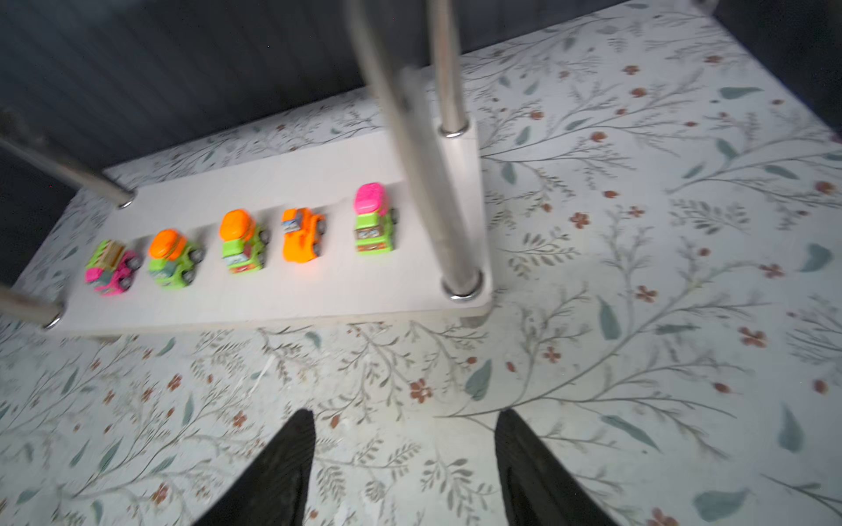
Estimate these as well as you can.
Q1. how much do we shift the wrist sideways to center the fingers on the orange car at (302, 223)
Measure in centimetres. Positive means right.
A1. -8.6

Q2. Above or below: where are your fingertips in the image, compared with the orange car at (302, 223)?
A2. below

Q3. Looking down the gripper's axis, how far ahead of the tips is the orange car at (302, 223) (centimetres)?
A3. 18.0

